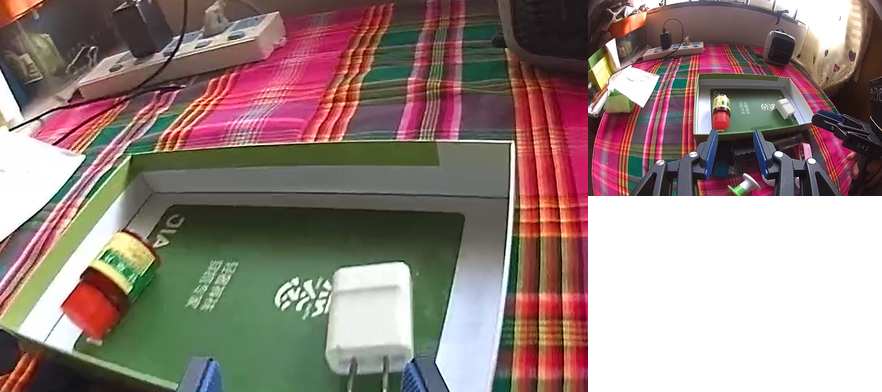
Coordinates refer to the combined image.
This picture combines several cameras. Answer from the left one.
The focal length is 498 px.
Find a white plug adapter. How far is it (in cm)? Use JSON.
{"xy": [370, 317], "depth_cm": 18.8}
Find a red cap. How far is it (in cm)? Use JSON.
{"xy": [92, 311], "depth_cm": 23.5}
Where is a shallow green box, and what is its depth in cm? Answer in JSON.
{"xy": [501, 252], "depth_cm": 21.4}
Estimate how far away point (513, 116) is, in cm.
29.0
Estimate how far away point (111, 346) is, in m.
0.243
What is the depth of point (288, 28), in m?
0.519
